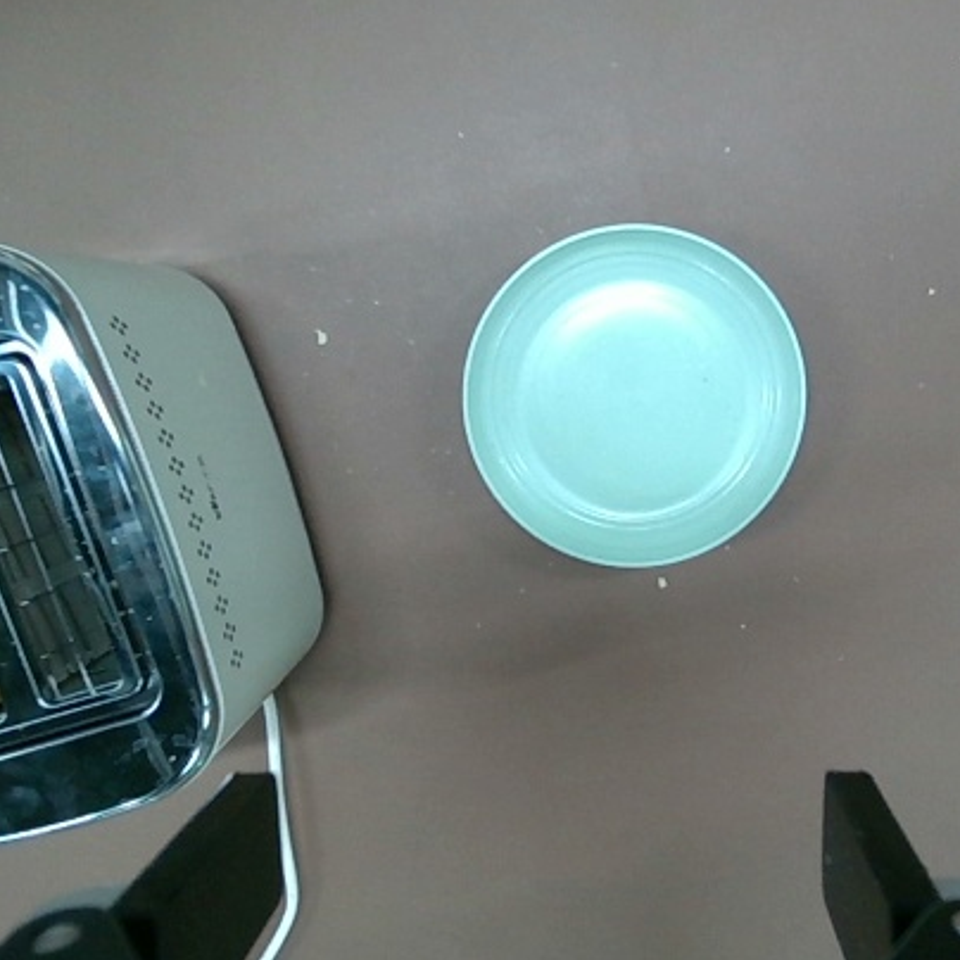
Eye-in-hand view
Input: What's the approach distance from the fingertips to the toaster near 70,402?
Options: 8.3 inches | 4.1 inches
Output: 8.3 inches
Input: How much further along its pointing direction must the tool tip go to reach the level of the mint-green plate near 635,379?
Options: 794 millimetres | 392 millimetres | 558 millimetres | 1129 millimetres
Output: 392 millimetres
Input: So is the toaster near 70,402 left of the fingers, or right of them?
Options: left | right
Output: left
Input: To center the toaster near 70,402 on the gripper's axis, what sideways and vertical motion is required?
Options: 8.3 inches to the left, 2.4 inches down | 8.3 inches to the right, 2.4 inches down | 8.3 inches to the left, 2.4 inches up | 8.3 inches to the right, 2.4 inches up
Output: 8.3 inches to the left, 2.4 inches up
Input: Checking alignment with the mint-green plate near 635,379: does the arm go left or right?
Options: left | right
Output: right
